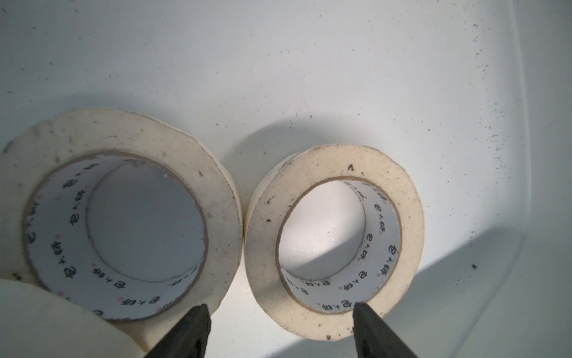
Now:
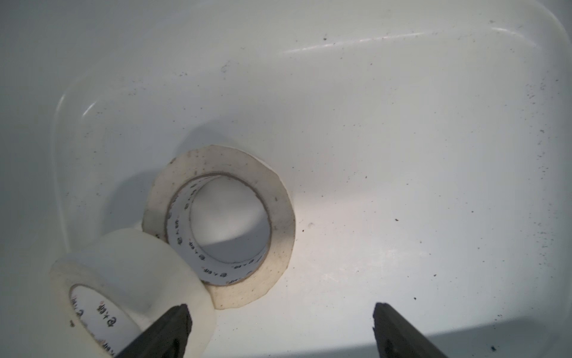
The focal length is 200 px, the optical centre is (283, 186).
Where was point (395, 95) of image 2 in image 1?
[214, 78]
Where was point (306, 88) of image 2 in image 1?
[81, 85]
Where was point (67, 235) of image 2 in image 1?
out of view
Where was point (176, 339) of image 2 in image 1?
on the gripper
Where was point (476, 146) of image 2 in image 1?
[326, 126]
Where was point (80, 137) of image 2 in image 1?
out of view
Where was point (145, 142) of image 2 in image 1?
out of view
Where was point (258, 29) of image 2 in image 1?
out of view
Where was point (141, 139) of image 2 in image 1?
out of view
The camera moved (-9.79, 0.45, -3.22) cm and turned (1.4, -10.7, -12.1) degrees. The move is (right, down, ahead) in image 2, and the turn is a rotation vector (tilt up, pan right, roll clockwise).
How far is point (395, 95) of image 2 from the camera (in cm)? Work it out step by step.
Match in image 1: (214, 78)
Lens distortion: small, but non-square pixels can throw off triangulation
Estimated depth ≈ 16.5 cm
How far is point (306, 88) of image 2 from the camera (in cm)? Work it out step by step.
Match in image 1: (81, 85)
Lens distortion: small
Corrected for the turn = (81, 85) rotated by (-1.4, 10.7, 12.1) degrees = (167, 74)
Shift in x = 167 − 306 = -139 px
Pixels from centre = 167 − 283 = -116 px
Depth = (focal length × move right − pixels from centre × move ahead) / shift = (200 × (-9.79) − (-116) × (-3.22)) / (-139) = (-1958 − 373.52) / (-139) = -2331.52 / (-139) = 16.8 cm
